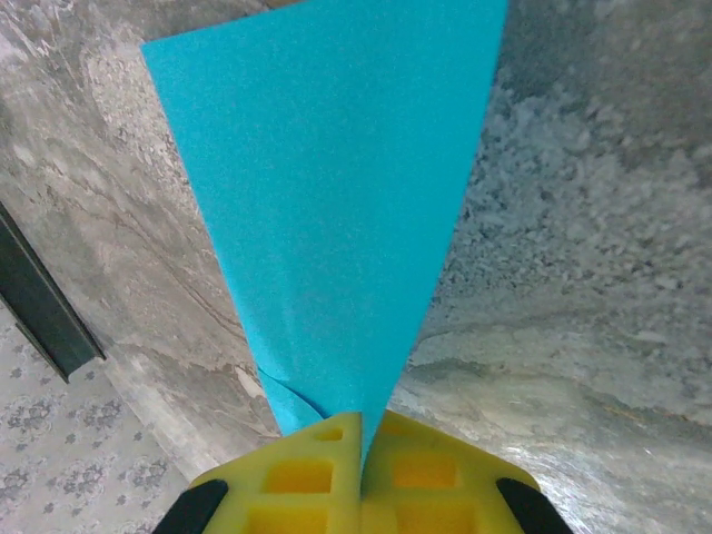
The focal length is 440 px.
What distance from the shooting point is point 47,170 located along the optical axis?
8.66 inches

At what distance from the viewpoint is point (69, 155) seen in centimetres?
18.1

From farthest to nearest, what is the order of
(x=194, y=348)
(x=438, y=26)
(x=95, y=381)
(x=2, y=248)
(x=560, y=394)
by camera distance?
(x=95, y=381) > (x=2, y=248) > (x=194, y=348) > (x=560, y=394) > (x=438, y=26)

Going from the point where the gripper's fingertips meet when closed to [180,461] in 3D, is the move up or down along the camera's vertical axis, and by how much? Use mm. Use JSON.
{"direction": "down", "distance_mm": 219}

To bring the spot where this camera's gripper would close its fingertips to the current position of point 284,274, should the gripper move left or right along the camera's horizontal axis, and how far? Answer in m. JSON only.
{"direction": "left", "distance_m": 0.019}

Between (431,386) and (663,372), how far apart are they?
0.160 feet

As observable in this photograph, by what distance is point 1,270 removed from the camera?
388mm

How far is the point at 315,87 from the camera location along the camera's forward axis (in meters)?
0.071

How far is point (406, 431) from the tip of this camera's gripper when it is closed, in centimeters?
1.7

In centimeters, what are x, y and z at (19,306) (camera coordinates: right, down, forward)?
(-31.9, 3.7, 40.5)

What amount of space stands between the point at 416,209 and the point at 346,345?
0.046 m

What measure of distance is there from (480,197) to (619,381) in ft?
0.117

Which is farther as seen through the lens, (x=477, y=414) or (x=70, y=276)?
(x=70, y=276)

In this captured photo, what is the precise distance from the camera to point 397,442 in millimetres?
75

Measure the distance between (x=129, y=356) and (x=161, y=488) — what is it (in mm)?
392

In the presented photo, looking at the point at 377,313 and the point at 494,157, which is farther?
the point at 377,313

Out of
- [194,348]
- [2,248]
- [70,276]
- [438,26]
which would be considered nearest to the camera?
[438,26]

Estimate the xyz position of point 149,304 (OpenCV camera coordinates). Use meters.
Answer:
(-0.110, 0.019, 0.228)

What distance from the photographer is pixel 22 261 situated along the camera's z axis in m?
0.399

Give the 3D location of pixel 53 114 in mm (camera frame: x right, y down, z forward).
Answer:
(-118, -60, 168)

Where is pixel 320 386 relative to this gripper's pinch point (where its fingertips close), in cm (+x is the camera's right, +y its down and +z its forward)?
(-1.2, -0.1, 3.3)

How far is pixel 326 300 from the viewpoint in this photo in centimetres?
10.1

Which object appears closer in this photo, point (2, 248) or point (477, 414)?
point (477, 414)

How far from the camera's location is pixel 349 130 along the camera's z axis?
0.234 feet

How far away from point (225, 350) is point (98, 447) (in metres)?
0.575

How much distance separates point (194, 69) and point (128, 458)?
69.7 centimetres

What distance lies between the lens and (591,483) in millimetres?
83
